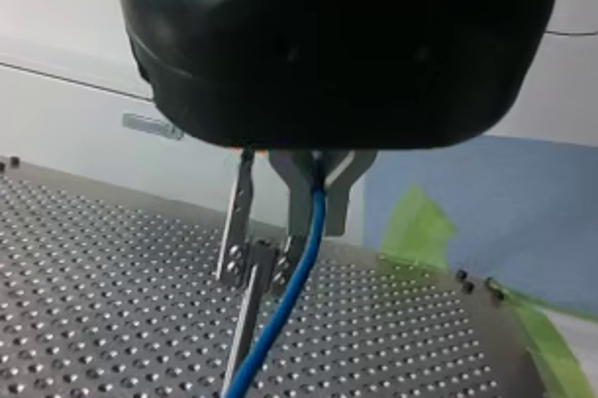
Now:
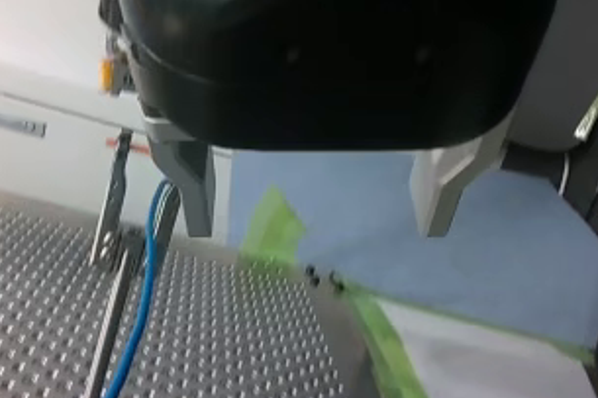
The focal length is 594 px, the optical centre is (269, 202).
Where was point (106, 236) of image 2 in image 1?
[233, 248]
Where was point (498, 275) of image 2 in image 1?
out of view
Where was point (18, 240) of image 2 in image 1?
[156, 242]
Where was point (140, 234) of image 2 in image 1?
[271, 243]
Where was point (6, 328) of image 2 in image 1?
[140, 335]
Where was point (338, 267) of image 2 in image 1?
[494, 271]
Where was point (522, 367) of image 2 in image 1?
out of view
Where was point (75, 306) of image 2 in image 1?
[209, 313]
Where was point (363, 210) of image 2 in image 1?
[519, 206]
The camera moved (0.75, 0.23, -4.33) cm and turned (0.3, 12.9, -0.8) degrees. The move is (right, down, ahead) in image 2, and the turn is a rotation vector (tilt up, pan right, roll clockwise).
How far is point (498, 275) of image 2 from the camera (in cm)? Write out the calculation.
Match in image 1: out of view, so can't triangulate
Depth by eye ≈ 89.3 cm
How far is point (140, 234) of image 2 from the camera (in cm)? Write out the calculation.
Match in image 1: (271, 243)
Lens distortion: small
With the camera's turn undone = (271, 243) rotated by (-0.3, -12.9, 0.8) degrees = (134, 246)
Shift in y = 246 − 234 = 12 px
Pixels from centre = 246 − 202 = 44 px
Depth = (focal length × move down − pixels from centre × move ahead) ÷ shift = (594 × 0.23 − 44 × (-4.33)) ÷ 12 = (136.62 − (-190.52)) ÷ 12 = 327.14 ÷ 12 = 27.3 cm
